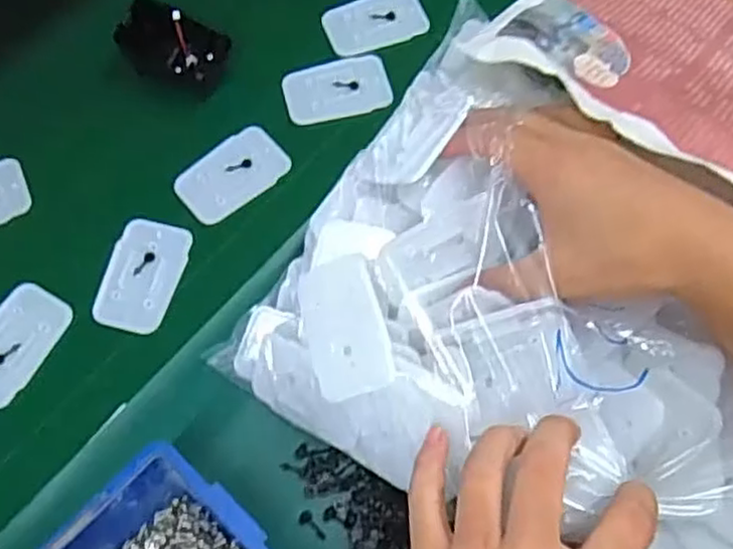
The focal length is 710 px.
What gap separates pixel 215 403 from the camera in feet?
1.30

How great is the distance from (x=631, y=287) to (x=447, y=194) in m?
0.10

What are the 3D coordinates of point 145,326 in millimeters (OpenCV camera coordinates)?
(-130, 30, 417)

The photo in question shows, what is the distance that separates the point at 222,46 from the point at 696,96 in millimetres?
300

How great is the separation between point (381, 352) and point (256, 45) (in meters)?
0.26

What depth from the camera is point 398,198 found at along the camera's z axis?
375mm

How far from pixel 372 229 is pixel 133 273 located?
15.6 centimetres

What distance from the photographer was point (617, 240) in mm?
330

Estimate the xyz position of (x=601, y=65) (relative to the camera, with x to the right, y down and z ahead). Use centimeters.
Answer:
(13.5, -12.0, 41.1)

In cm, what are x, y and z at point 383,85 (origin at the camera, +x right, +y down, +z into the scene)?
(1.1, -12.7, 48.1)

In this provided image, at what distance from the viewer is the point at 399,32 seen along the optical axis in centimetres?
49.7

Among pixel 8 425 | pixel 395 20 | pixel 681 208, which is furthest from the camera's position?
pixel 395 20

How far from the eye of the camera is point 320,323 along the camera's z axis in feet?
1.19

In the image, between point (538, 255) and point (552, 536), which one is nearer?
point (552, 536)

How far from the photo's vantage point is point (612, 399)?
0.34m

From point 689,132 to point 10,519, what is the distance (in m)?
0.41

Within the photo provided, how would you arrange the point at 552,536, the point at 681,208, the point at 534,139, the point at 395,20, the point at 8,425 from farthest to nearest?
the point at 395,20, the point at 8,425, the point at 534,139, the point at 681,208, the point at 552,536

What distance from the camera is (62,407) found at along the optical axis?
0.40 meters

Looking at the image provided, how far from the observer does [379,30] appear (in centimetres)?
49.8

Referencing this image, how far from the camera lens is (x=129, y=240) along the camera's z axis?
439 mm

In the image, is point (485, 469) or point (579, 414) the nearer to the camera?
point (485, 469)

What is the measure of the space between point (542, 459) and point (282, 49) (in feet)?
1.08

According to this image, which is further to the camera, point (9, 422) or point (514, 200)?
point (9, 422)
